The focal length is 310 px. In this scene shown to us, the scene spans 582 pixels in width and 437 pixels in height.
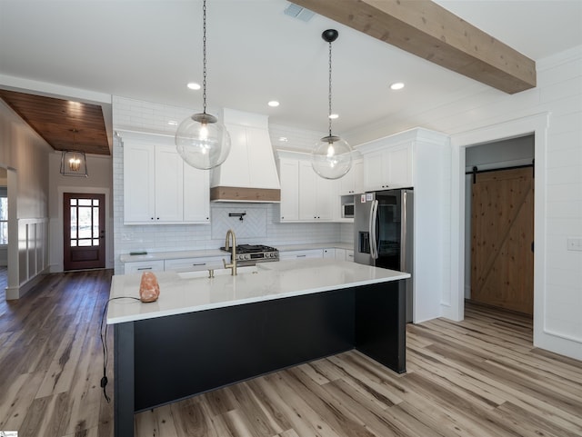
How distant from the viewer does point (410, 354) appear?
3.06 m

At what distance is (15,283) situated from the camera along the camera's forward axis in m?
5.27

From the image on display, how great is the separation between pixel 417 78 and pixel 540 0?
1.31 meters

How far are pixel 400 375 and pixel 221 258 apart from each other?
8.46 feet

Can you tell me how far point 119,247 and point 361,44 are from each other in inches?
150

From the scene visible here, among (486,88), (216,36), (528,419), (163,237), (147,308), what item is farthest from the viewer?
(163,237)

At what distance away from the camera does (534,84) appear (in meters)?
3.17

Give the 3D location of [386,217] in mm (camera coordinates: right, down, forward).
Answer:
(1280, -12, 4137)

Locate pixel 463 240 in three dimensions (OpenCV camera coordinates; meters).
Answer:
(2.31, 0.29, 4.15)

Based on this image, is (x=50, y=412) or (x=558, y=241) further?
(x=558, y=241)

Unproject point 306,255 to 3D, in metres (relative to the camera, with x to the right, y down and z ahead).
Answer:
(0.26, 0.60, 5.01)

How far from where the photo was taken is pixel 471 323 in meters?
3.97

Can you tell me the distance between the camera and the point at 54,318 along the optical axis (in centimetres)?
427

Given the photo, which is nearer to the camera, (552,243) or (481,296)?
(552,243)

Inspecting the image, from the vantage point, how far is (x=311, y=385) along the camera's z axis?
2.50 metres

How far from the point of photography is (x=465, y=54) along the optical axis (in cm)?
251

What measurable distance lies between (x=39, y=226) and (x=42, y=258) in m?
0.82

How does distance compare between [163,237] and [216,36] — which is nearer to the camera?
[216,36]

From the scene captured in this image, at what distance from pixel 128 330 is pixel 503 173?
203 inches

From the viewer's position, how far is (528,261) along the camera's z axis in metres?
4.37

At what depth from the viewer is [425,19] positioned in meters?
2.23

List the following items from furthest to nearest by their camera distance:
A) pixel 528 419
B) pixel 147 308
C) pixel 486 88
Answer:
pixel 486 88, pixel 528 419, pixel 147 308

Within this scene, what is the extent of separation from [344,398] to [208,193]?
318 cm
